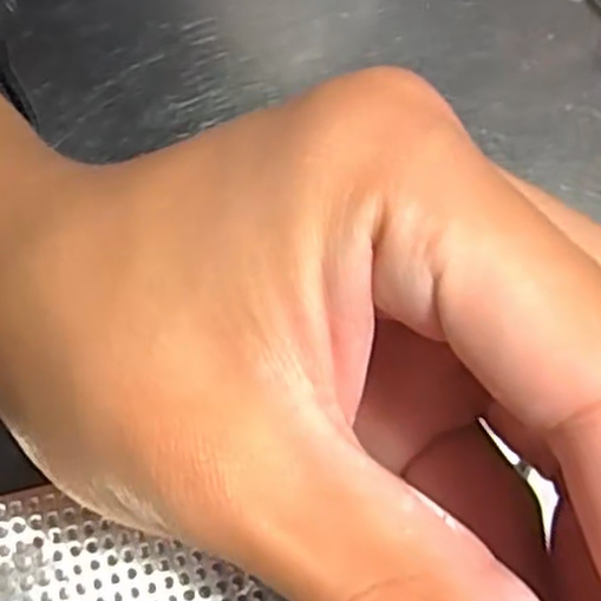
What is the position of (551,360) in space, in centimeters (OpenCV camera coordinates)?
(2.8, 0.6, 9.3)

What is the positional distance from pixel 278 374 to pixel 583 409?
0.039 metres

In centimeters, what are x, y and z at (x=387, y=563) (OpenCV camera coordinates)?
(1.0, 3.2, 10.3)

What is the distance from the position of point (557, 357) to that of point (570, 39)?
0.162 meters

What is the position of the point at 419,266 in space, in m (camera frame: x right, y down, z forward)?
(0.014, -0.005, 0.099)

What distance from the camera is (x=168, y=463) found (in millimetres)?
108

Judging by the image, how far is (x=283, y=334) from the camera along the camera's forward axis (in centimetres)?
10.9

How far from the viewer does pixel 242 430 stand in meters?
0.109

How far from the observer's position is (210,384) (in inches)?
4.33

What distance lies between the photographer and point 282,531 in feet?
0.347

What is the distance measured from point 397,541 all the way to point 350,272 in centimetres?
3.4

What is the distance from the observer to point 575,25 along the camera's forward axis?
0.226m

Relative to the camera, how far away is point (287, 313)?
0.353ft

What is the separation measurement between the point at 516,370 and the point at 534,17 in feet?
0.541

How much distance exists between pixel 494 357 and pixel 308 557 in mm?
35

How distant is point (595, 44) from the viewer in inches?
8.82

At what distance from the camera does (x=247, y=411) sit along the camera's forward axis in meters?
0.109
